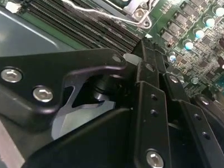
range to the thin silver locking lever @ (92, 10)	7.8in
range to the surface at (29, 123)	2.8in
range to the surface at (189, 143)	3.2in
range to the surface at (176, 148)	3.2in
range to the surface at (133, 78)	4.4in
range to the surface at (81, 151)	2.6in
